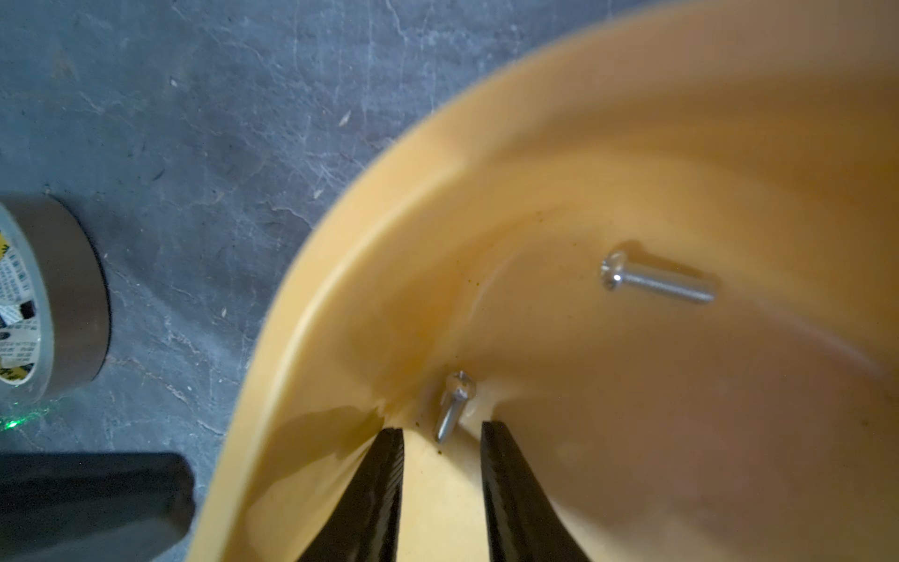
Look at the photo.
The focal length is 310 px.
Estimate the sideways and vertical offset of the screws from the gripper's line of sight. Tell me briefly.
Move 0.2 cm right and 1.1 cm up to align with the screws.
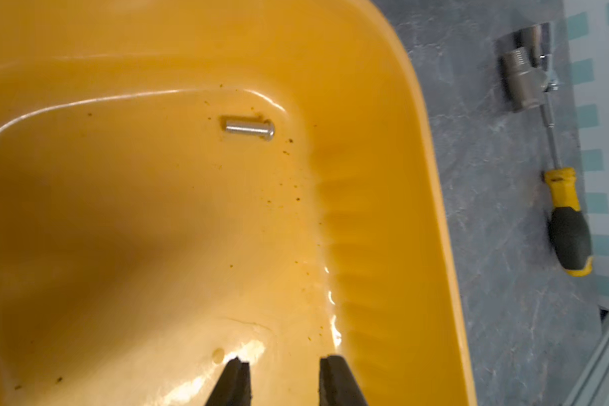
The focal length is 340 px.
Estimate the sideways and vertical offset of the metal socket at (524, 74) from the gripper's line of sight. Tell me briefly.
Move 22.2 cm right and 3.8 cm up to align with the metal socket at (524, 74).
